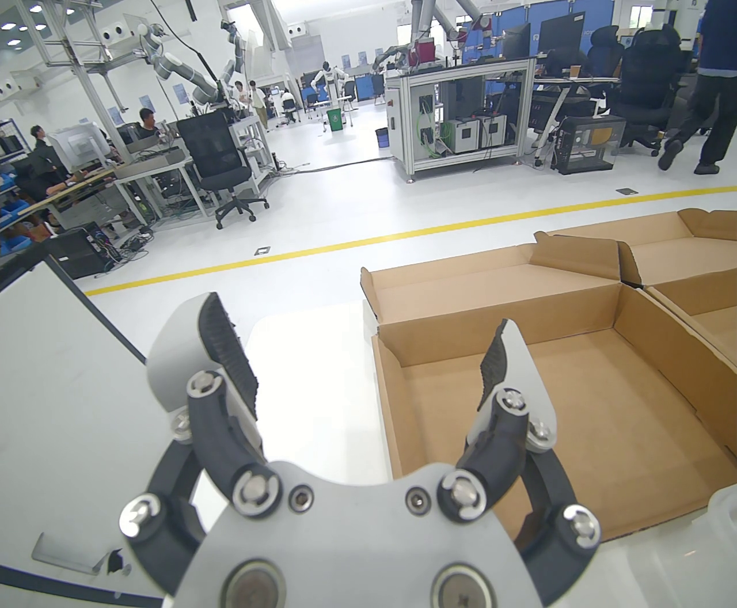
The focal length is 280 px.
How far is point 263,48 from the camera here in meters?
4.41

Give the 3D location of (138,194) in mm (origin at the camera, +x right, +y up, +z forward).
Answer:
(-2779, 1433, 3336)

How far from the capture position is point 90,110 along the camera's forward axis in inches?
132.29

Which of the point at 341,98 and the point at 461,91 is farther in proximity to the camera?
the point at 341,98

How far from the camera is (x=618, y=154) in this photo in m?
2.71

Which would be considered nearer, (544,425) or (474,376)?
(544,425)

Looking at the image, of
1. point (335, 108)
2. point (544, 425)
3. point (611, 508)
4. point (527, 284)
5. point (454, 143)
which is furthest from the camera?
point (335, 108)

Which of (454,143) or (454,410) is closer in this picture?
(454,410)

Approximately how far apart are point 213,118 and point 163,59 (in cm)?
64.0

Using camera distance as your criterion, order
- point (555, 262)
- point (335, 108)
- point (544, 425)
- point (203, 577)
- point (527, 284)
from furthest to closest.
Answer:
point (335, 108)
point (555, 262)
point (527, 284)
point (544, 425)
point (203, 577)

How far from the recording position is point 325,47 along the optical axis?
4979mm

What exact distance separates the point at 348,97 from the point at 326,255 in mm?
5280

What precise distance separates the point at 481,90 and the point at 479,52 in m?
0.36

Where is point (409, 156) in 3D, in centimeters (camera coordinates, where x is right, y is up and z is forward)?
(51.9, 153.4, 276.9)

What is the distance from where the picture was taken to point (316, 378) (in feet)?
1.28

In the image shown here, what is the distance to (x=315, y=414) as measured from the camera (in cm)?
34.8

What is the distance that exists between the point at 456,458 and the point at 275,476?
0.26 m

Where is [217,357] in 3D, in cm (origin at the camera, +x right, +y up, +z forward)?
(-4.7, -1.7, 9.2)

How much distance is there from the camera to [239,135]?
2949mm

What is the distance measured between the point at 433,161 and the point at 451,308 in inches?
116.55

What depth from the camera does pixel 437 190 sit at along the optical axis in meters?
2.61

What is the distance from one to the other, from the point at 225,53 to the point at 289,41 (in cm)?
221.6

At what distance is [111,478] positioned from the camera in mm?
416
